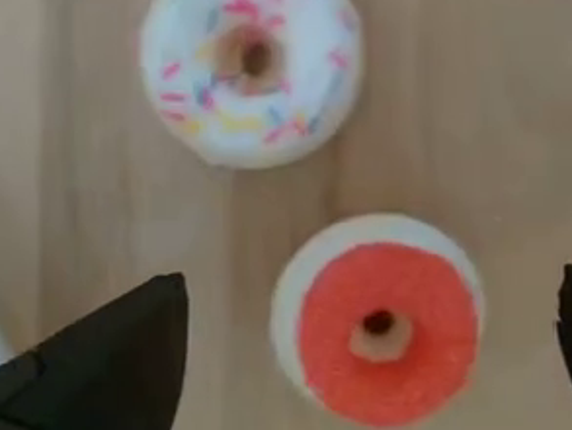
<question>Working up from the photo's lower edge, would the white sprinkled donut seen at <250, 34> be met sooner than the tiny red donut seen at <389, 276>? Format: JSON</question>
<answer>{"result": "no"}</answer>
<question>With a gradient filter shading the upper part of the frame, which of the tiny red donut seen at <389, 276> or the white sprinkled donut seen at <250, 34> receives heavier shading? Format: JSON</question>
<answer>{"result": "the white sprinkled donut"}</answer>
<question>To slide the tiny red donut seen at <389, 276> away from the centre of the photo, which side of it should you push on, right or left? Format: JSON</question>
<answer>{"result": "left"}</answer>
<question>To get the tiny red donut seen at <389, 276> out of the picture by the longest sideways route, do I slide it right or left? Format: JSON</question>
<answer>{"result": "left"}</answer>
